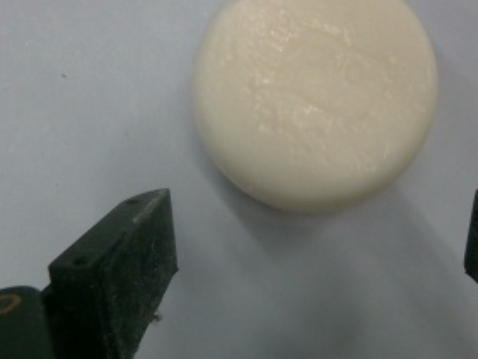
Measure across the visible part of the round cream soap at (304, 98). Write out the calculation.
Actual size ≈ 6.1 cm
Edges: (193, 98), (436, 98)
Size in the image = 436 - 193 = 243 px
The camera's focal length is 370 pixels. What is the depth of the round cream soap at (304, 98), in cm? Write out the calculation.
Depth = focal length · actual size / size in the image = 370 · 6.1 / 243 = 9.3 cm
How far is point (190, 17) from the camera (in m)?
0.127
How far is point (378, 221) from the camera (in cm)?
12.1
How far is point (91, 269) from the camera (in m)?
0.062
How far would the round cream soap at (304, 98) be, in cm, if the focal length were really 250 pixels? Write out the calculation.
Depth = focal length · actual size / size in the image = 250 · 6.1 / 243 = 6.3 cm
